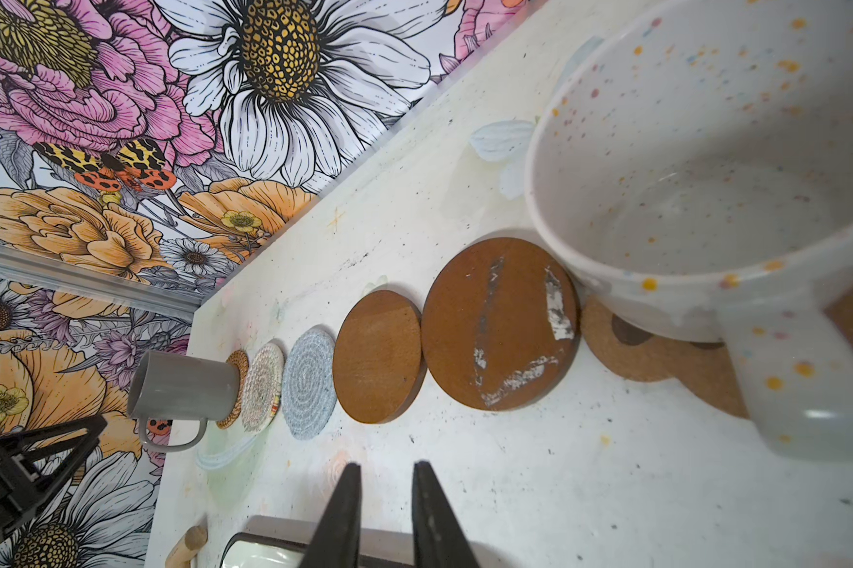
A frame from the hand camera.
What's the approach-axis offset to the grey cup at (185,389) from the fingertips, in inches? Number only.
10.4
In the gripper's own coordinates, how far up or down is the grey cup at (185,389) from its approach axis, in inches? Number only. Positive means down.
8.0
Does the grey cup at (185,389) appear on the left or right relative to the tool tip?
left
